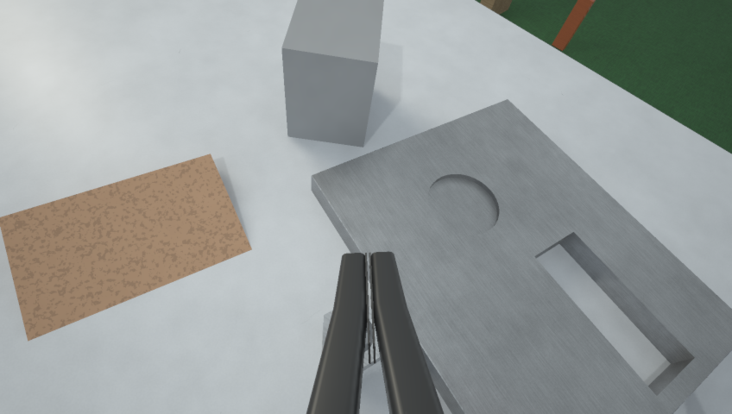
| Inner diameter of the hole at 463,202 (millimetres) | 48 millimetres |
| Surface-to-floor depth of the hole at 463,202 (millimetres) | 4 millimetres |
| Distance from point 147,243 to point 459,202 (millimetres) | 192 millimetres |
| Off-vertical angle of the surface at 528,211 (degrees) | 90° |
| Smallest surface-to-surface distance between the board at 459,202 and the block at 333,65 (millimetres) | 18 millimetres |
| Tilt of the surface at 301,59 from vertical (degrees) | 0° |
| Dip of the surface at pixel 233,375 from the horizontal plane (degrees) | 0° |
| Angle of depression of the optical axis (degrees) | 56° |
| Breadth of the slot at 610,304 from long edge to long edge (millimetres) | 37 millimetres |
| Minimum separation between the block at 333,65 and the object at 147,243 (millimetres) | 56 millimetres |
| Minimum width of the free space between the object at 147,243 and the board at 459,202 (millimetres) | 51 millimetres |
